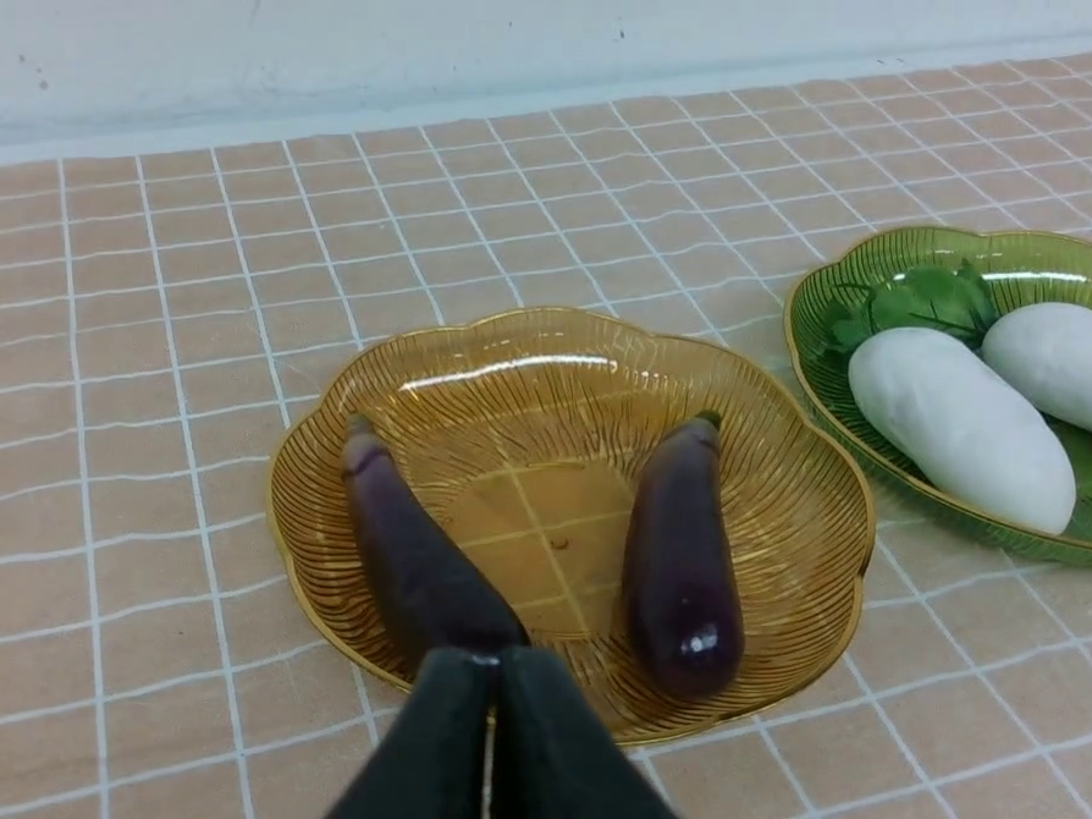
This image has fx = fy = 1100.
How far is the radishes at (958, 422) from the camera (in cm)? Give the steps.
Actual size ≈ 12.5 cm
Opposite edges: (866, 341), (1069, 521)
Apparent size = sqrt((1069 - 866)^2 + (521 - 341)^2) = 271 px
Distance = focal length * actual size / apparent size = 1100 * 12.5 / 271 = 50.7 cm
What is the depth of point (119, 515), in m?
0.487
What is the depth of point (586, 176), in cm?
71.1
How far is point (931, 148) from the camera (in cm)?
74.4
